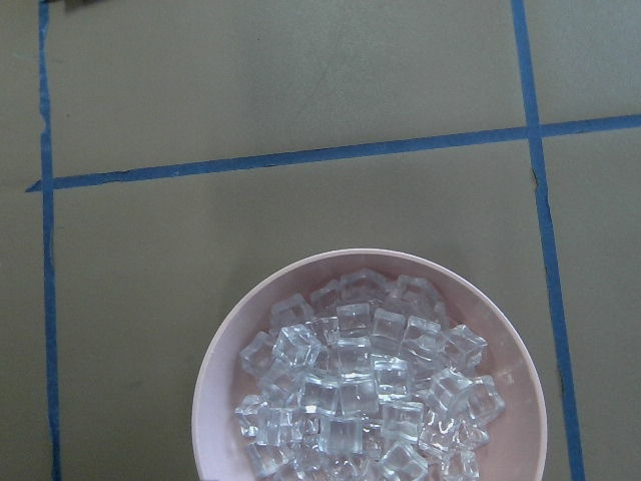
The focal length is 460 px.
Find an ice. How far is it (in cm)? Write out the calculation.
Pixel: (256, 360)
Opposite edges: (245, 370), (273, 339)
Span in pixels = √((273 - 245)² + (370 - 339)²) = 42 px
Physical span ≈ 2.9 cm
Distance = focal length · physical span / span in pixels = 460 · 2.9 / 42 = 31.8 cm
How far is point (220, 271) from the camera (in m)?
0.378
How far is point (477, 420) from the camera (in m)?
0.307
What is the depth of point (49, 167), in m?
0.397
